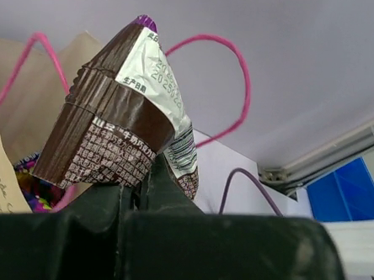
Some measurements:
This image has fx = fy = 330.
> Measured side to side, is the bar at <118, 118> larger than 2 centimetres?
yes
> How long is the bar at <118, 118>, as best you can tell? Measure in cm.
5.3 centimetres
